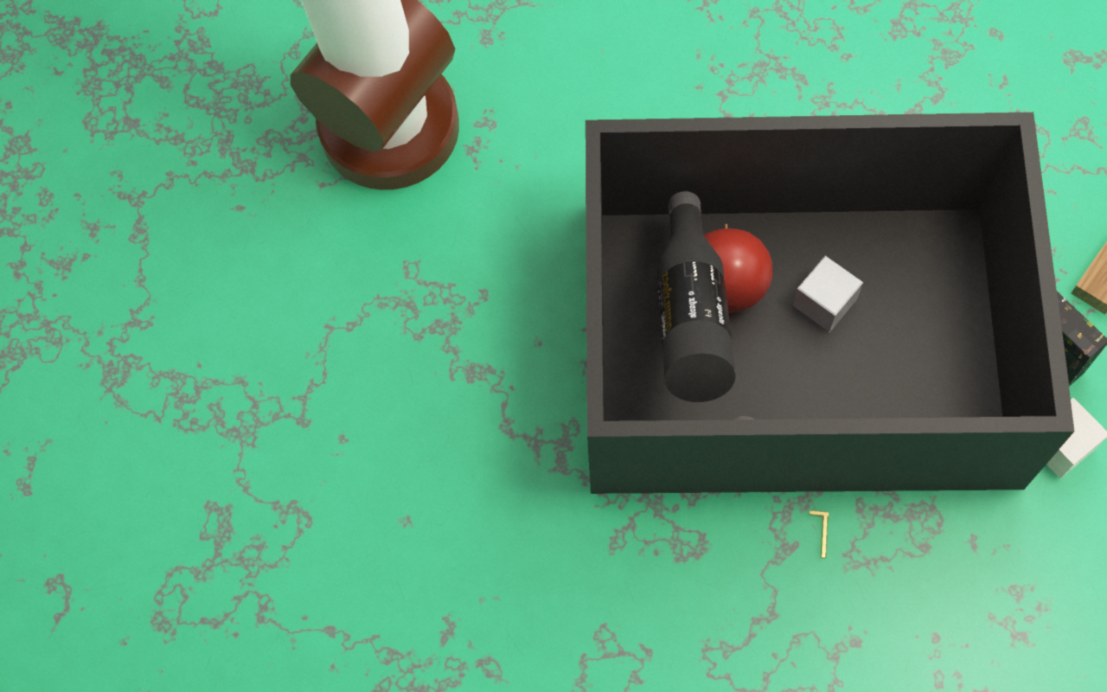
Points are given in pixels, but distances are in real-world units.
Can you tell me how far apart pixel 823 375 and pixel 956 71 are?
0.369 metres

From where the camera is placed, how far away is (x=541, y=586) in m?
1.412

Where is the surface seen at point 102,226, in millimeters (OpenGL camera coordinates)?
(-456, 121, -1565)

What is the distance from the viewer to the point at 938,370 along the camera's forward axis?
1471 millimetres

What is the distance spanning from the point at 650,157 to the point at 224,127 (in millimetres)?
465

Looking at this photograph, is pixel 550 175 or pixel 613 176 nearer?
pixel 613 176

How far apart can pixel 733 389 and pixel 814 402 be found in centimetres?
7.6

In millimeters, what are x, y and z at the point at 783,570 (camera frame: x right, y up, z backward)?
(210, -204, -1409)

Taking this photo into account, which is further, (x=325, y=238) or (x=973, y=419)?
(x=325, y=238)

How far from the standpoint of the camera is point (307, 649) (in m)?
1.399

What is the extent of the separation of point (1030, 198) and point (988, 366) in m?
0.191

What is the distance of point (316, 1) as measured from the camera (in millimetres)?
1321

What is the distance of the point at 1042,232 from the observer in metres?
1.337

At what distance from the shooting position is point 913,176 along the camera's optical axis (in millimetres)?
1466

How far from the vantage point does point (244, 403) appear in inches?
58.62

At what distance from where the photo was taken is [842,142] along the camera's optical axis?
4.611 ft

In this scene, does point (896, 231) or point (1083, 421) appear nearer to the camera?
point (1083, 421)
